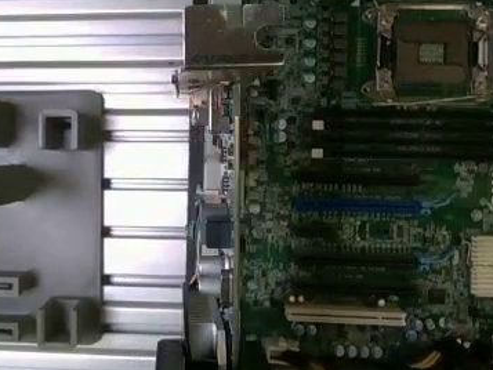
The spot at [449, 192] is 20 mm above the work surface.
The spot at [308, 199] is 21 mm above the work surface.
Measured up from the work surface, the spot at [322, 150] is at 40 mm.
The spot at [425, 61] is 23 mm above the work surface.
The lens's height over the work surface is 443 mm.
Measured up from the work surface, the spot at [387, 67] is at 24 mm.
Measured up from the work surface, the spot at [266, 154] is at 21 mm.
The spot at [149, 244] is 0 mm above the work surface.
